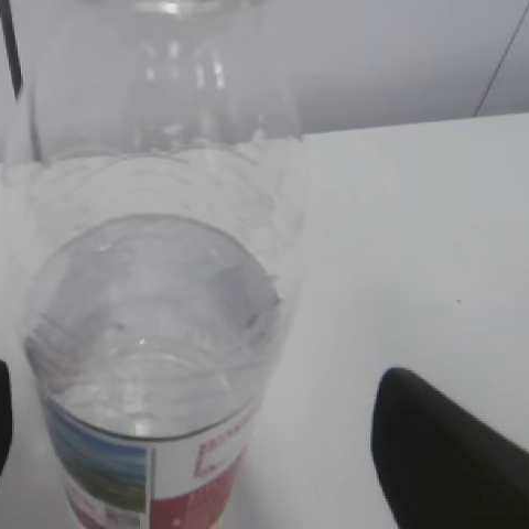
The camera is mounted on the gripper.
> Give me the range from the camera to the bottle at column 157, row 309.
A: 18.8 centimeters
B: 8.0 centimeters
C: 12.3 centimeters
D: 28.9 centimeters
D
> right shift needed to reach the bottle at column 157, row 309?
A: No
B: Yes
A
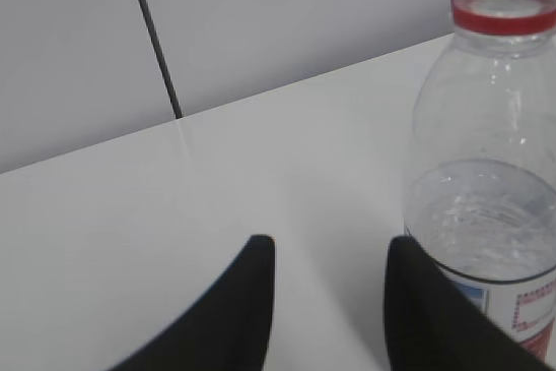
> Give me the range from the camera to the bottle at column 497, row 195.
A: 8.6 centimeters
B: 15.9 centimeters
B
> right shift needed to reach the bottle at column 497, row 195?
A: No
B: Yes
B
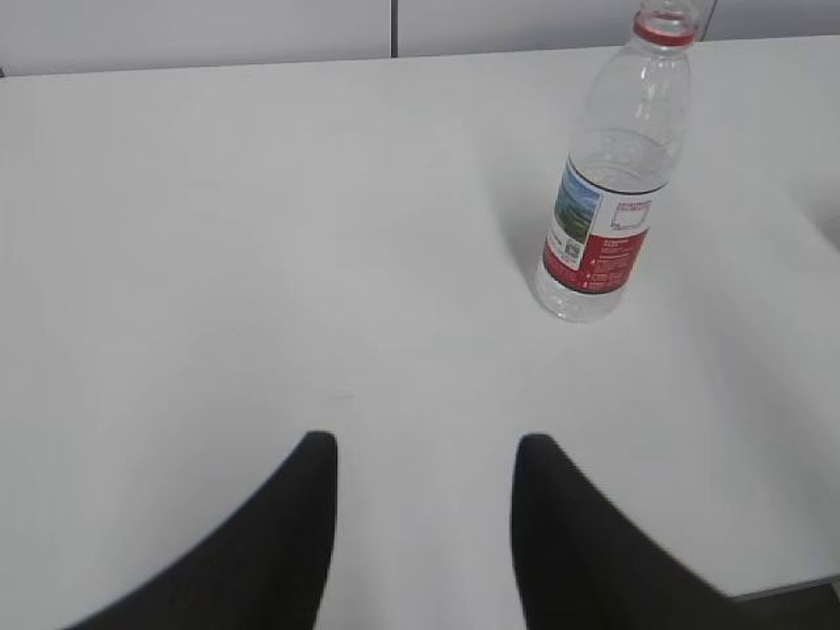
> Give me the range from the camera to the bottle at column 614, row 185.
A: 67.7 centimeters
B: 36.4 centimeters
B
> right shift needed to reach the bottle at column 614, row 185?
A: No
B: Yes
B
